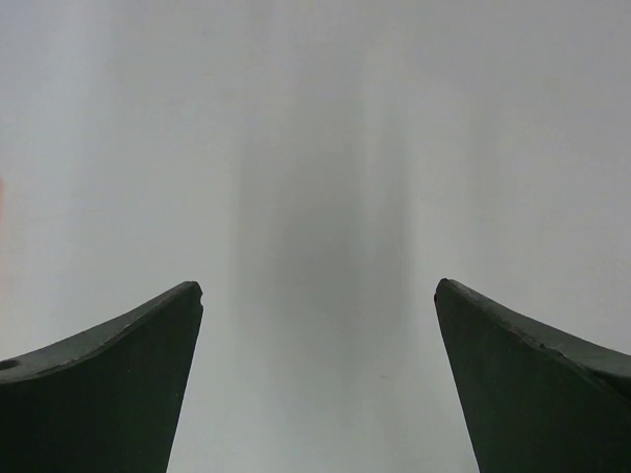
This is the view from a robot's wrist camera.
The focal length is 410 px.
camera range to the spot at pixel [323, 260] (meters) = 0.37
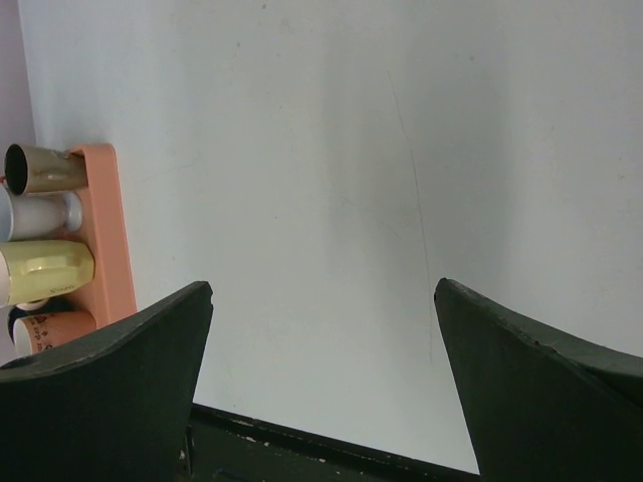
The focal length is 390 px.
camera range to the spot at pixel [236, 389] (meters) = 0.48
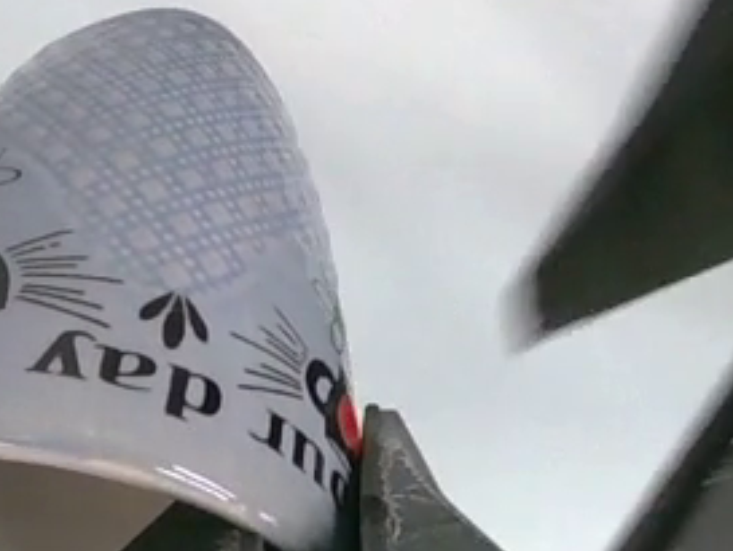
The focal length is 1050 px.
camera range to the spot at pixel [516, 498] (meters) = 0.54
